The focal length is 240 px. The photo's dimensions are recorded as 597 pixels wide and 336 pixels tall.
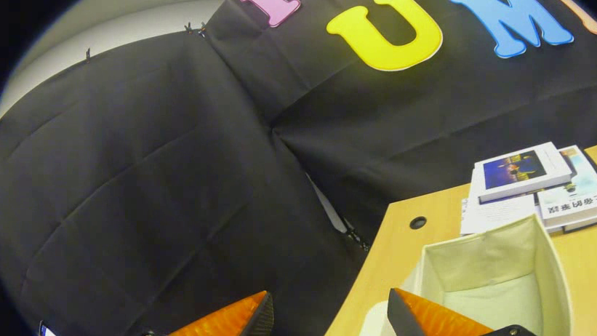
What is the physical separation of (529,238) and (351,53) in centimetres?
76.4

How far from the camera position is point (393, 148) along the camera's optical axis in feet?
2.573

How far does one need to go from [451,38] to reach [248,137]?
0.783 m

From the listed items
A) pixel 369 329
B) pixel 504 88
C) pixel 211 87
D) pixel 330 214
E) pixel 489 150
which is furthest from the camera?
pixel 330 214

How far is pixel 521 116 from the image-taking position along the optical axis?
47.3 cm

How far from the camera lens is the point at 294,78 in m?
0.859

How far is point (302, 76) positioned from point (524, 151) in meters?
0.777

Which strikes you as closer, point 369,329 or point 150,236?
point 369,329

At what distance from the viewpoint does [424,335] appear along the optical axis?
6.7 centimetres

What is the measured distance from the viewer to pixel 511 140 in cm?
52.7

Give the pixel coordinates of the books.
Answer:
[534, 185]

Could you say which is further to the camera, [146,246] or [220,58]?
[220,58]

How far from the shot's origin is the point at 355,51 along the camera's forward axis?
0.695 metres

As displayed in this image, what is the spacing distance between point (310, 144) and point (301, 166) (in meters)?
0.124

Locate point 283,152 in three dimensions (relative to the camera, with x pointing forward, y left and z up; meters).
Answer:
(0.964, 0.062, 0.073)

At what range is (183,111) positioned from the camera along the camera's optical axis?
0.708 m

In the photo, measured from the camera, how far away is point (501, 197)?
37.8 centimetres

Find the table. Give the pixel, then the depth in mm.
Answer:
(395, 236), 652 mm

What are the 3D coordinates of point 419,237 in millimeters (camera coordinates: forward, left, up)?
(570, -333, -213)
